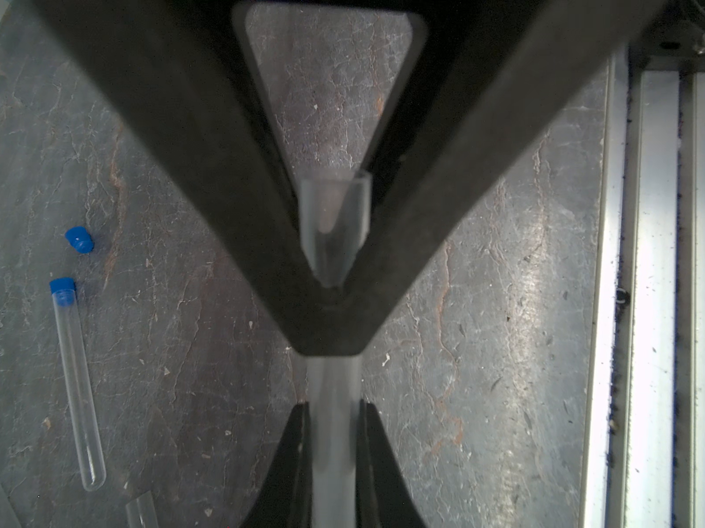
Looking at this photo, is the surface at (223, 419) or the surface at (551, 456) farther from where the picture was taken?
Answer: the surface at (223, 419)
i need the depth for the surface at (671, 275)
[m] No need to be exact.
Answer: approximately 0.19 m
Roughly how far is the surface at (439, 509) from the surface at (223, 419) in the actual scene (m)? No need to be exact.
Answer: approximately 0.15 m
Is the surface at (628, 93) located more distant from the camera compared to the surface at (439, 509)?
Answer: yep
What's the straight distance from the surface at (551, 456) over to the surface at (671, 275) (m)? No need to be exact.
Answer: approximately 0.13 m
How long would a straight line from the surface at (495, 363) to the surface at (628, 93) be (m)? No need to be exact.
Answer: approximately 0.21 m
